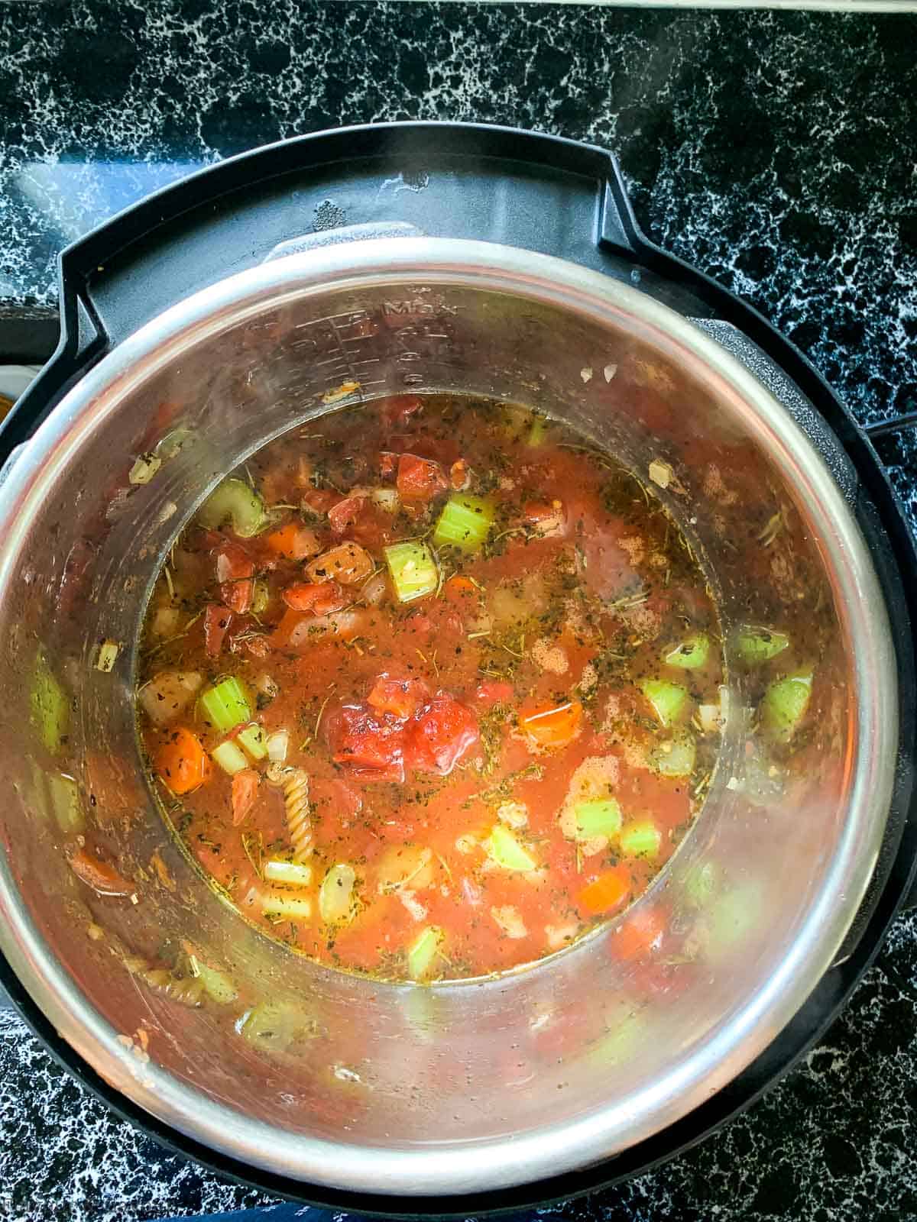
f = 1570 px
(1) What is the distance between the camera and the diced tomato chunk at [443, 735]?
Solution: roughly 0.588 metres
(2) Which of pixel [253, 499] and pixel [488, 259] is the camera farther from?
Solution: pixel [253, 499]
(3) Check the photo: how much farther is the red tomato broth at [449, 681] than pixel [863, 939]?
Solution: roughly 0.085 metres
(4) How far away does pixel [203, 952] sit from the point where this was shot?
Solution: roughly 0.575 metres
